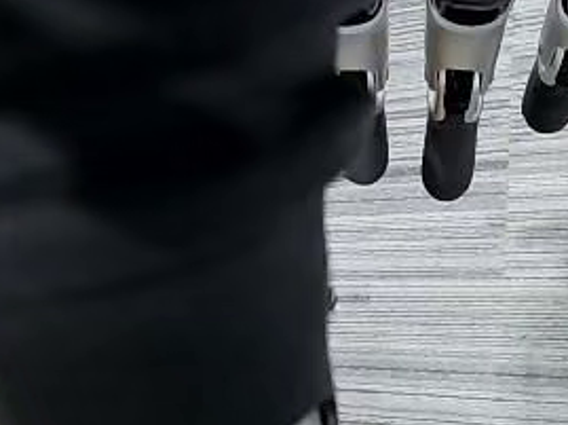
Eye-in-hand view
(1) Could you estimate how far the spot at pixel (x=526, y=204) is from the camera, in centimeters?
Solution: around 55 centimeters
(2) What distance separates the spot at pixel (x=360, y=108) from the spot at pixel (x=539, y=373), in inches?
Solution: around 20 inches
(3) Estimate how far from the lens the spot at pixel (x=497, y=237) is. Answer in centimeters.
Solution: around 56 centimeters
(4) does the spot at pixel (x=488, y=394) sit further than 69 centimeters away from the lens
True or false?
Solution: false
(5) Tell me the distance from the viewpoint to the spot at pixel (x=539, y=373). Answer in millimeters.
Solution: around 513 millimeters
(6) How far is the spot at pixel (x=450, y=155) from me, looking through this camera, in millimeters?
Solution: around 178 millimeters
